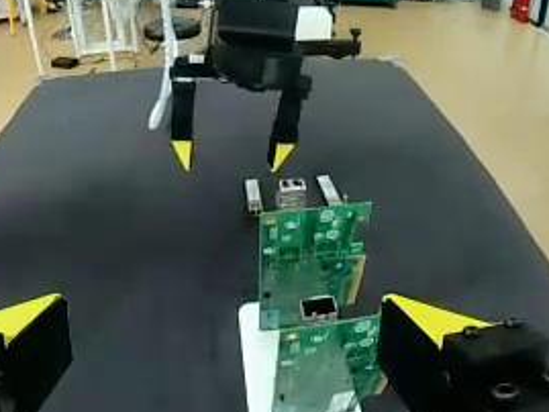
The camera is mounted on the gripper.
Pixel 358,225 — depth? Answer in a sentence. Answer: The distance between the lens and pixel 358,225 is 255 mm.
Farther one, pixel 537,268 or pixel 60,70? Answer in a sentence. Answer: Depth comparison of pixel 537,268 and pixel 60,70: the farther is pixel 60,70.
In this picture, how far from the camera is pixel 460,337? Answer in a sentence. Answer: The range from the camera to pixel 460,337 is 80 mm.
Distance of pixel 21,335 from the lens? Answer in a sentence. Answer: From the viewpoint of this photo, pixel 21,335 is 78 mm away.
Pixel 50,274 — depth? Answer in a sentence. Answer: From where the picture was taken, pixel 50,274 is about 374 mm away.
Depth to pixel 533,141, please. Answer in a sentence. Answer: In camera coordinates, pixel 533,141 has a depth of 1936 mm.
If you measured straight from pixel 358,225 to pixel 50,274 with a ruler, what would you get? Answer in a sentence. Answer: Pixel 50,274 lies at a distance from pixel 358,225 of about 296 mm.
